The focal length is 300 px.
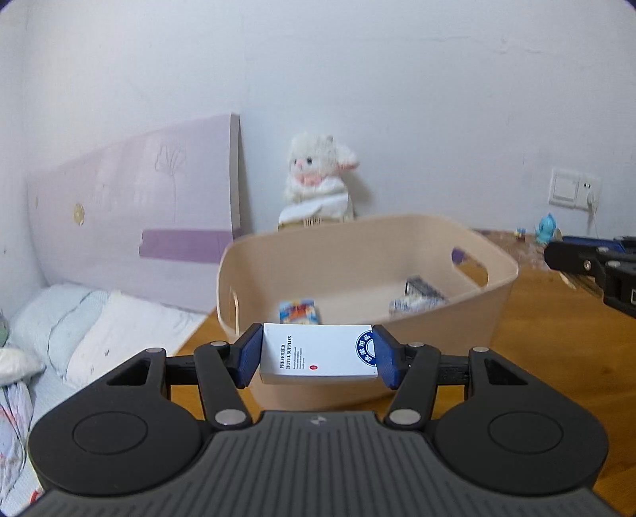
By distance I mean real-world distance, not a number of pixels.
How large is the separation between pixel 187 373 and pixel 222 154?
689mm

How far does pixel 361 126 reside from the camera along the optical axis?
630 millimetres

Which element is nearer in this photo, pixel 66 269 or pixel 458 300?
pixel 458 300

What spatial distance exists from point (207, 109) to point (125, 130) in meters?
0.364

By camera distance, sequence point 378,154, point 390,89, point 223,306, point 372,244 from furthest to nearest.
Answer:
1. point 378,154
2. point 390,89
3. point 372,244
4. point 223,306

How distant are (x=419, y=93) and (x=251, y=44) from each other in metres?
0.429

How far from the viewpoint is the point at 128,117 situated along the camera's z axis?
758 millimetres

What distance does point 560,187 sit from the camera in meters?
0.541

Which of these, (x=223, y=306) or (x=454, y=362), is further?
(x=223, y=306)

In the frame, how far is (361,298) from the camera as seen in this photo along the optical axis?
1.413 feet

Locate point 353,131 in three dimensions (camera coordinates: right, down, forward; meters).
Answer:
(0.080, -0.296, 0.640)

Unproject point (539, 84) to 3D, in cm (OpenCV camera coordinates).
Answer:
(51.2, -40.8, 45.4)

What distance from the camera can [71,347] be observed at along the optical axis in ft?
2.422

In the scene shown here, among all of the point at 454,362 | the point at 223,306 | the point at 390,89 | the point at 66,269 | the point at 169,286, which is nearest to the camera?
the point at 454,362

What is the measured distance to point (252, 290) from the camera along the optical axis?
0.385 m

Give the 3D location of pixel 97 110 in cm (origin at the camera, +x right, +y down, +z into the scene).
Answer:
(-83.0, -55.9, 77.4)

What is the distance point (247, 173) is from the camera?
29.57 inches

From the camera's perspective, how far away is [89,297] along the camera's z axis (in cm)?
95.2

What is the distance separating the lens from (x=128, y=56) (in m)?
0.660

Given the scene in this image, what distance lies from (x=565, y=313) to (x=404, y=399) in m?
0.466

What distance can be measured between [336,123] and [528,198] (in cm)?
50.3

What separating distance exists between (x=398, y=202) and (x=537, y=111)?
42.9 cm

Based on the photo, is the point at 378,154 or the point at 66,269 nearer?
the point at 378,154
